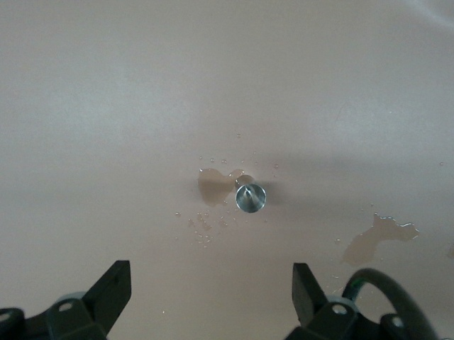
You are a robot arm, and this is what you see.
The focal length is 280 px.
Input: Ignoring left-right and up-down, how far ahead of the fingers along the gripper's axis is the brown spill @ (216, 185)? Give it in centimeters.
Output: 38.4 centimeters
